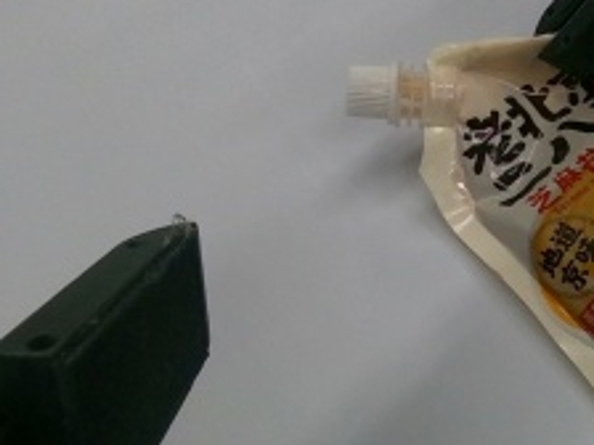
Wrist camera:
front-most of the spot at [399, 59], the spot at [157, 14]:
the spot at [399, 59]
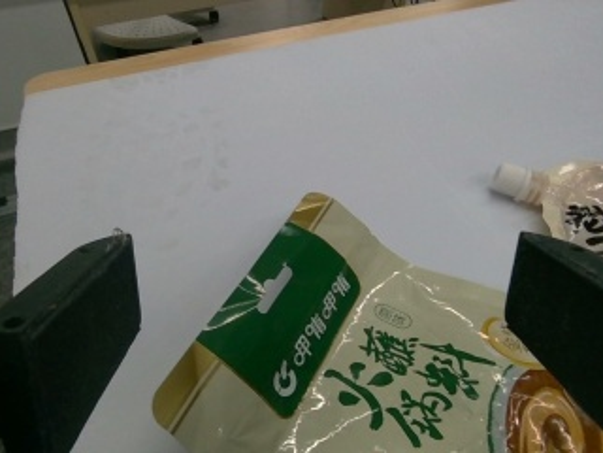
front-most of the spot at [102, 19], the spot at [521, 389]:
the spot at [521, 389]
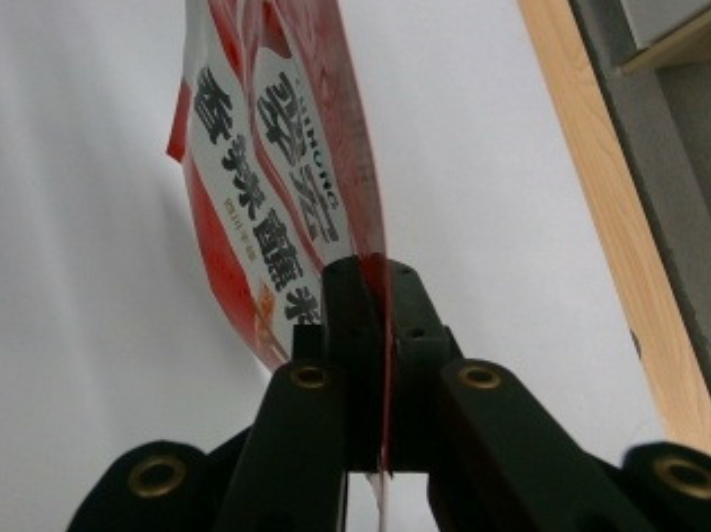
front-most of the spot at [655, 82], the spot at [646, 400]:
the spot at [646, 400]
